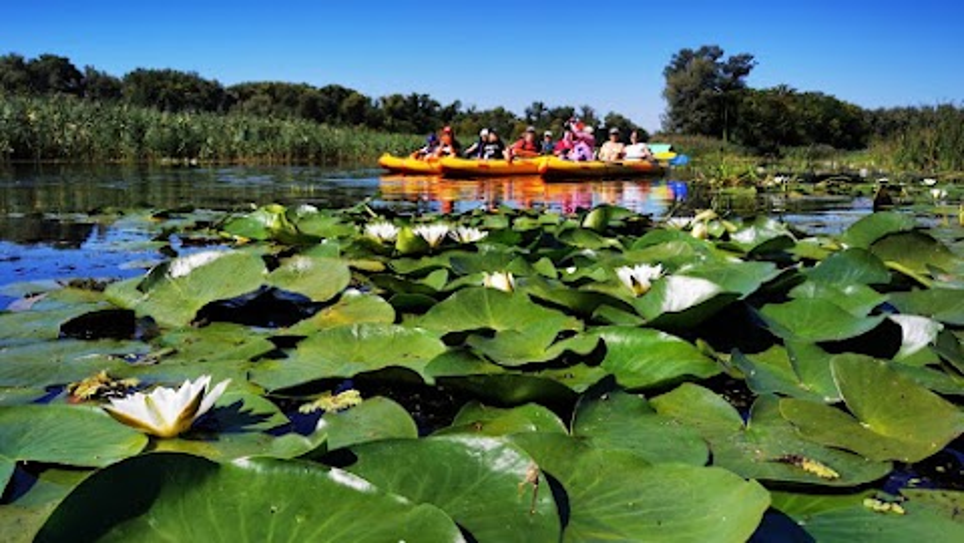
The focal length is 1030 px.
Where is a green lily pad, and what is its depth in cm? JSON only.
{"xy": [764, 441], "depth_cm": 103.9}
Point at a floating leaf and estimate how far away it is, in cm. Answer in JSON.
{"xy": [350, 354], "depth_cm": 115.4}
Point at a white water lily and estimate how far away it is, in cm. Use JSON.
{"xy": [167, 407], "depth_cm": 101.3}
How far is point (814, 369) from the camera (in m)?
1.12
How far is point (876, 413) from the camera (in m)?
1.06
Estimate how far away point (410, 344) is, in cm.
115.4
